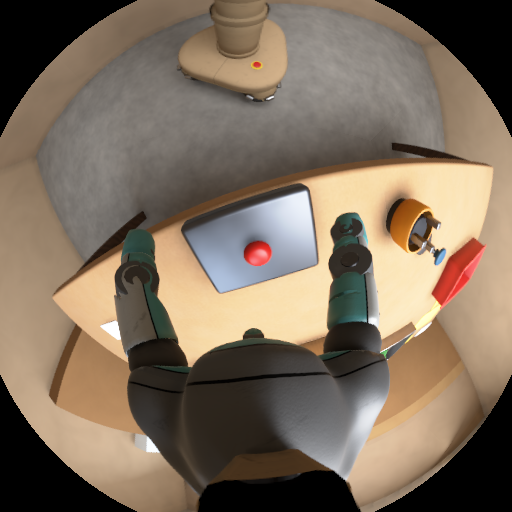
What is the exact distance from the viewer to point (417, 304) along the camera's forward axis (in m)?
0.478

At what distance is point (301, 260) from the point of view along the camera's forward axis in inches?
8.85

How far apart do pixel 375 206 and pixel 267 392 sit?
294mm

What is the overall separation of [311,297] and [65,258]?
187.6cm

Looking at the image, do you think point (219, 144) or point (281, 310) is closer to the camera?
point (281, 310)

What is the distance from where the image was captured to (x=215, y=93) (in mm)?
588

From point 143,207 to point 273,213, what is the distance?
1.071m

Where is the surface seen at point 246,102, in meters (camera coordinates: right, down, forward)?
(-0.050, -0.812, 0.640)

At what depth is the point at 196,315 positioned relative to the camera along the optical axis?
1.057 ft

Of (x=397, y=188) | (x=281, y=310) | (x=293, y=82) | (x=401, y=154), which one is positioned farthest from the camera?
(x=401, y=154)

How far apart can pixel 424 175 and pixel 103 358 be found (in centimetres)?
186.1

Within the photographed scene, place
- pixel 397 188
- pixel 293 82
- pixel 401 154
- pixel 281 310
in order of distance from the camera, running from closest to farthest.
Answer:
1. pixel 397 188
2. pixel 281 310
3. pixel 293 82
4. pixel 401 154

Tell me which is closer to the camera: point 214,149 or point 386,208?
point 386,208

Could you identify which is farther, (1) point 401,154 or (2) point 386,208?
(1) point 401,154

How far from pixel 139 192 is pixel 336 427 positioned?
1.196 metres

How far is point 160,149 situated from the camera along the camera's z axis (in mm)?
725

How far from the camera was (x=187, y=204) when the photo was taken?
940 millimetres

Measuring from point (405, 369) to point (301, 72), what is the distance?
284.7 cm

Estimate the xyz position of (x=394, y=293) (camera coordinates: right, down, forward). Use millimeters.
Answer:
(407, 110, 375)

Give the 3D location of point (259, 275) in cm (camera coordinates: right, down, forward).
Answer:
(0.5, 2.7, 23.2)

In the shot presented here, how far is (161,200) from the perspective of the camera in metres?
0.900

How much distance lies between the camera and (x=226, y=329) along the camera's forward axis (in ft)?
1.179

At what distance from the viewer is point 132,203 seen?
2.862ft
